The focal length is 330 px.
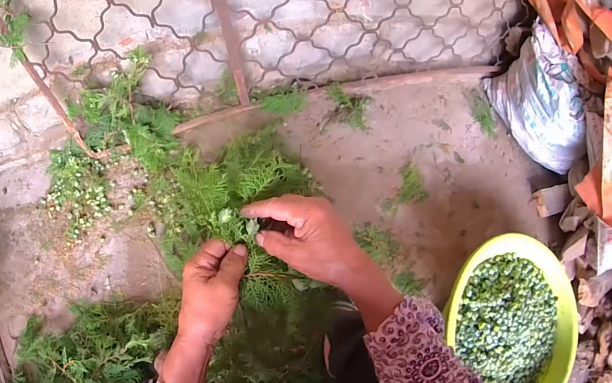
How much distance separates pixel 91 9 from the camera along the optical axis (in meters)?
0.666

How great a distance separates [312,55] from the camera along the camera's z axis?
1.003 metres

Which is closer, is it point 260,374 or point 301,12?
point 260,374

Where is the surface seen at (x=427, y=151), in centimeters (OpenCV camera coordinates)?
(40.0, -13.2, 102.5)

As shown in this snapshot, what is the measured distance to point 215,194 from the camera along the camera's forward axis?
0.324 m

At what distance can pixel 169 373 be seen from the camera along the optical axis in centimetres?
27.0

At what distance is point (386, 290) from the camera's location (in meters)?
0.301

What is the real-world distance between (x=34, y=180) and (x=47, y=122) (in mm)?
230

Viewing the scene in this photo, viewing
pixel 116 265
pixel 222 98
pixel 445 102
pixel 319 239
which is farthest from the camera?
pixel 445 102

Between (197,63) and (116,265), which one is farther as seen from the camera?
(197,63)

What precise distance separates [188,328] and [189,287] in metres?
0.041

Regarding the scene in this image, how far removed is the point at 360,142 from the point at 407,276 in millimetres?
422

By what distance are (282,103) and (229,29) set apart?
30.8 centimetres

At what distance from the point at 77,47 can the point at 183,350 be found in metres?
0.930

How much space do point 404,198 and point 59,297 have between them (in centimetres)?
103.8

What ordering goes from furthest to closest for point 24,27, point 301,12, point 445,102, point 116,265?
point 445,102
point 301,12
point 116,265
point 24,27

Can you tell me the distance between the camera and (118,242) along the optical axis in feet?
2.645

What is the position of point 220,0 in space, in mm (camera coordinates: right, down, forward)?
(-178, -471, 699)

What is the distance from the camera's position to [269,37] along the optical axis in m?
0.908

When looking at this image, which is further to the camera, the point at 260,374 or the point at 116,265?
the point at 116,265

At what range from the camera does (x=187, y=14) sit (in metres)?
0.813

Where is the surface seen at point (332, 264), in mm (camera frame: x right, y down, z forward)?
(25, 66, 299)

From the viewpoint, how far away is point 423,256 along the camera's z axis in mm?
867
